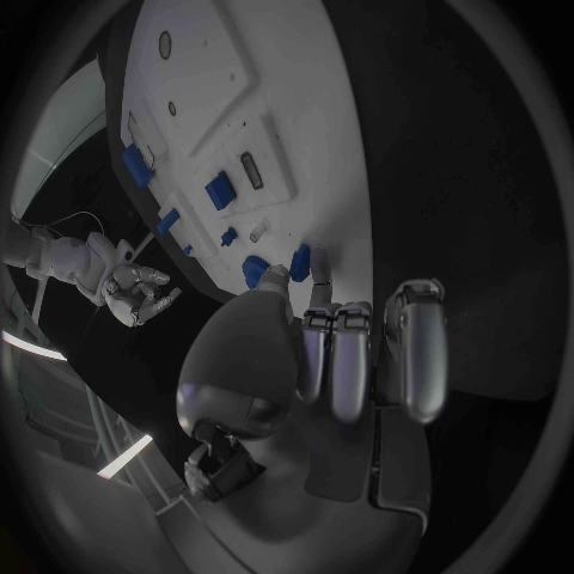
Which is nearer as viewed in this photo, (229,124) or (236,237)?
(229,124)

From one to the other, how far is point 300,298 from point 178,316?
1.287 metres

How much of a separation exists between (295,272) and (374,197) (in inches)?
2.83

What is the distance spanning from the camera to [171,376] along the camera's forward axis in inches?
40.38

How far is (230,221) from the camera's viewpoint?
175 millimetres

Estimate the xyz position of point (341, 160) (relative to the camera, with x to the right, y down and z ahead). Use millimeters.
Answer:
(29, -58, 79)

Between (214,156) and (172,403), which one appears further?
(172,403)

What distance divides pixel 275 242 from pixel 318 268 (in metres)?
0.058

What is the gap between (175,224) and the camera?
0.791ft

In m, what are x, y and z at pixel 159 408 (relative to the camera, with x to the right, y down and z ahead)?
(-1.059, 0.787, 0.935)

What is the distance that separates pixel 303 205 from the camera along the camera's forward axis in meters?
0.114

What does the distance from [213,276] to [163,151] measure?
24.1 cm

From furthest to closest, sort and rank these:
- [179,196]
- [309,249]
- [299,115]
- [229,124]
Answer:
[179,196]
[309,249]
[229,124]
[299,115]

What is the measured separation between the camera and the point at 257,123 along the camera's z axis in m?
0.077

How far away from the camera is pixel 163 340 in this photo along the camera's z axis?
1.022 meters

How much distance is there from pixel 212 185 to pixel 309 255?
93mm

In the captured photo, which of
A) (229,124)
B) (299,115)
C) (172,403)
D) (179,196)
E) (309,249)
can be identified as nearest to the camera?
(299,115)

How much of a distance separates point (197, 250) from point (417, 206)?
11.84 inches

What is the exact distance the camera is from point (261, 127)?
78 millimetres

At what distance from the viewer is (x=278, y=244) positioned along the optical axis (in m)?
0.159

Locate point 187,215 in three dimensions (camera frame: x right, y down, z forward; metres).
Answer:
(-0.146, -0.082, 0.197)

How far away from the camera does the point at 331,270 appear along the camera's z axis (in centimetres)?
14.3
